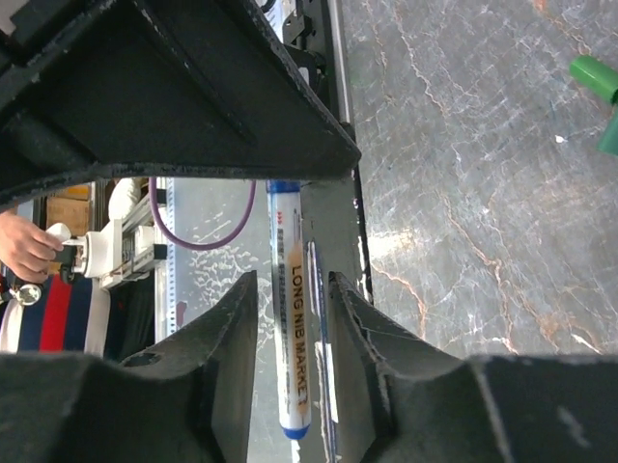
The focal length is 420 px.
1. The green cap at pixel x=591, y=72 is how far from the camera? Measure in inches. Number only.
8.4
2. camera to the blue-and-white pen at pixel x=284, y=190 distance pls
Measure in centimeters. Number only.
13.1
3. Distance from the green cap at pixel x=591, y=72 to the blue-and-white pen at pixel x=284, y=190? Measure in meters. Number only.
0.190
